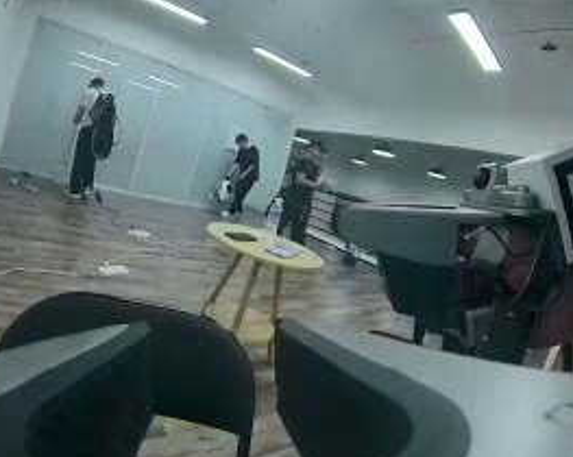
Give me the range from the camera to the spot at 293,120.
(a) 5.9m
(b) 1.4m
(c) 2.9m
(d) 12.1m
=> (a)
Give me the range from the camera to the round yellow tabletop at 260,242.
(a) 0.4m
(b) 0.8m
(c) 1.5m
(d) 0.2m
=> (c)
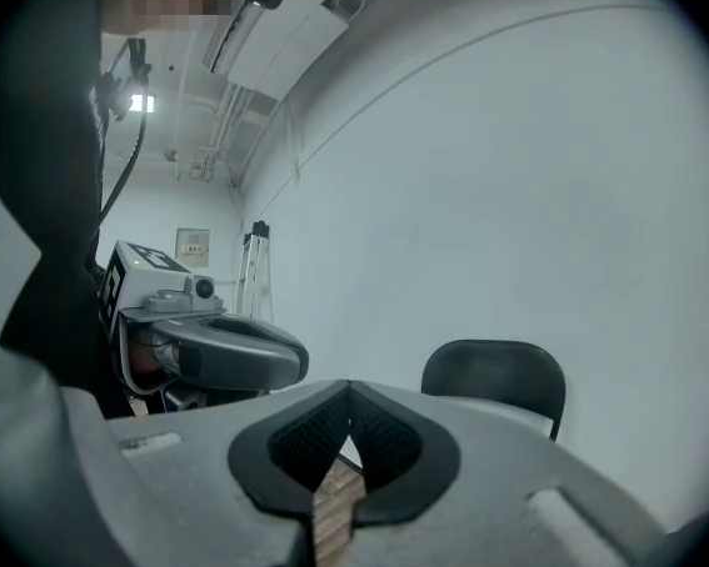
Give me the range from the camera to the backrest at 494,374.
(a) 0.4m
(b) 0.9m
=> (a)
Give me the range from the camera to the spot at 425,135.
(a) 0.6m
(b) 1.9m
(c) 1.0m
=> (a)
